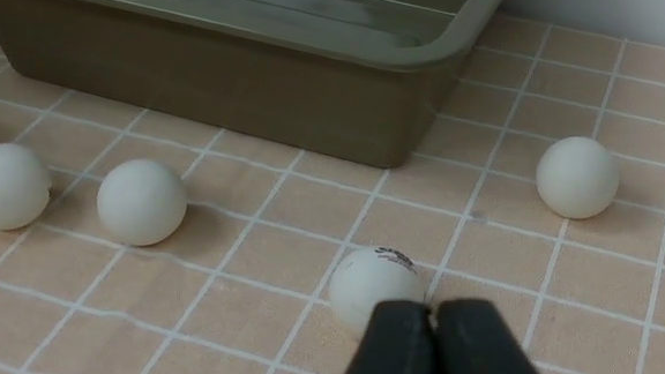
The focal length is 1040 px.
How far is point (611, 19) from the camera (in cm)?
67.6
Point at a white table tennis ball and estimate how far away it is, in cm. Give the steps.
Location: (580, 166)
Opposite edges: (537, 177), (619, 177)
Apparent size = 619 − 537 = 82 px
Actual size ≈ 3.9 cm
Depth = focal length × actual size / apparent size = 1040 × 3.9 / 82 = 49.5 cm
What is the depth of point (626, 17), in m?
0.671
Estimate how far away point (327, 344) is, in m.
0.449
